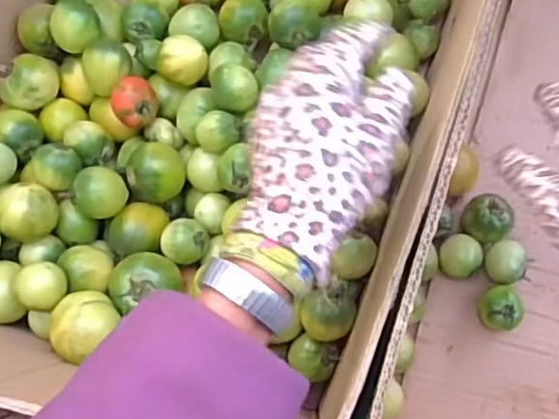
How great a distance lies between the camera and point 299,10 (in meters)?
0.50

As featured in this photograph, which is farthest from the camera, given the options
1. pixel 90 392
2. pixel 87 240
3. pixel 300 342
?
pixel 87 240

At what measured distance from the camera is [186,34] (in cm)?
51.1

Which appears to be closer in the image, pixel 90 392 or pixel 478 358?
pixel 90 392

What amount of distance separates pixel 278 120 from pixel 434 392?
0.29 meters

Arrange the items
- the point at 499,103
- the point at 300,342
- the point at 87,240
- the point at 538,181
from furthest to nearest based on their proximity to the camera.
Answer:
the point at 499,103 → the point at 87,240 → the point at 300,342 → the point at 538,181

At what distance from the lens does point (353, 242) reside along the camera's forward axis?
439mm

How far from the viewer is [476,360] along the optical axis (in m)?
0.51

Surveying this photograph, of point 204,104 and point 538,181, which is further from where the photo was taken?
point 204,104

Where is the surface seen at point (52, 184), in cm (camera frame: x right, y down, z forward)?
(-16.5, -1.8, 47.7)

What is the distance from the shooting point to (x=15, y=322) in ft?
1.54

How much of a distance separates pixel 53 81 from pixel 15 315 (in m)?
0.19

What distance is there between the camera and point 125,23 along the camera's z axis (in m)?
0.53

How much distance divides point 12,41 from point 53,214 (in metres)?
0.17

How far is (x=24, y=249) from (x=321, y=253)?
11.00 inches

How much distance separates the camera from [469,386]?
0.50 metres

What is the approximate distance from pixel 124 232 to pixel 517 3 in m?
0.40

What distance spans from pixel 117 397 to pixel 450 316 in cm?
31.6

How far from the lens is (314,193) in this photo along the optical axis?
0.969 ft

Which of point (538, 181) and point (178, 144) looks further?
point (178, 144)

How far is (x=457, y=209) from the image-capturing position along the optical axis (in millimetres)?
531

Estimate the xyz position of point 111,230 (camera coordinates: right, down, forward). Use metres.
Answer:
(-0.126, 0.017, 0.487)

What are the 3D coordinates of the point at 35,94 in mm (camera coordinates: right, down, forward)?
(-188, -88, 512)
